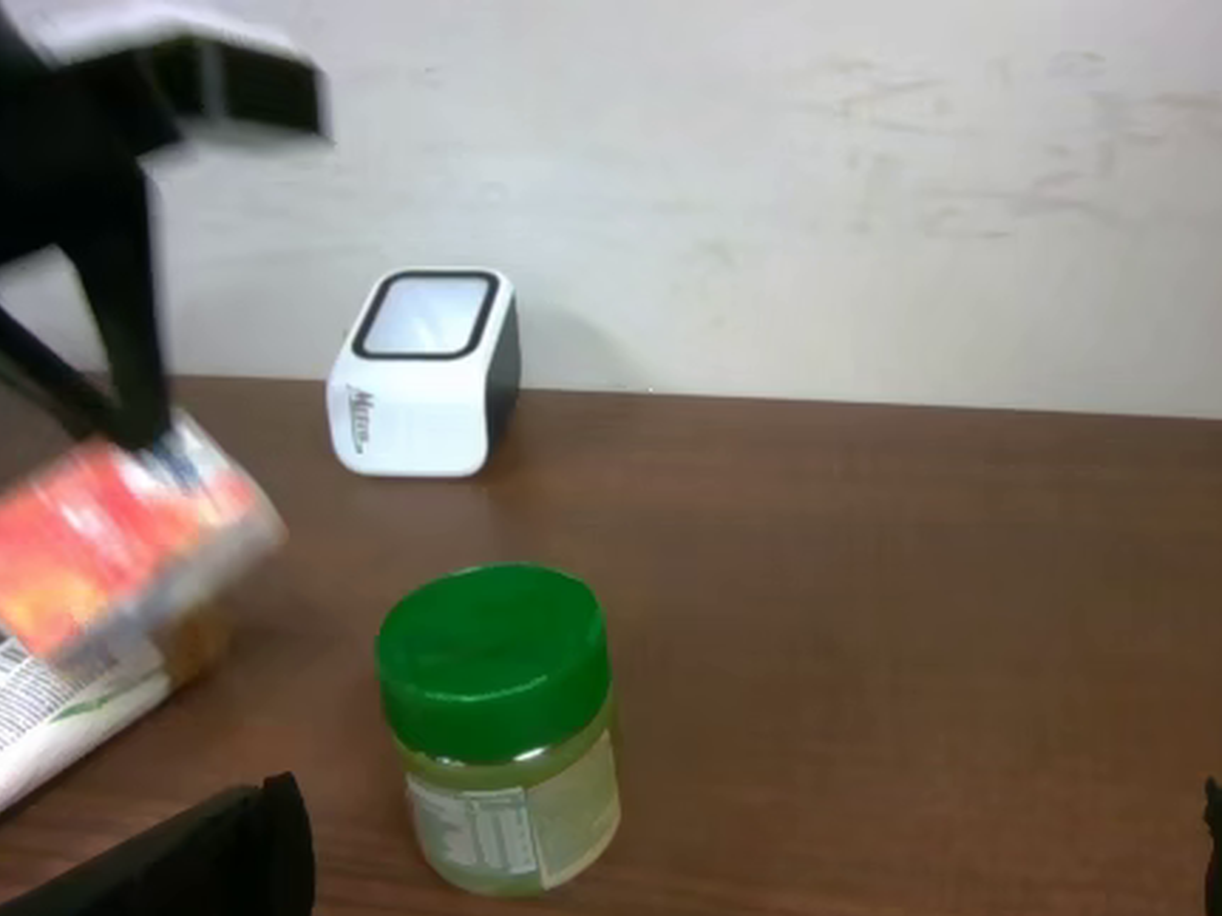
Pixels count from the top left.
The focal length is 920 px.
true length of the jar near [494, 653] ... 0.10 m.
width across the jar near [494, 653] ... 0.06 m.
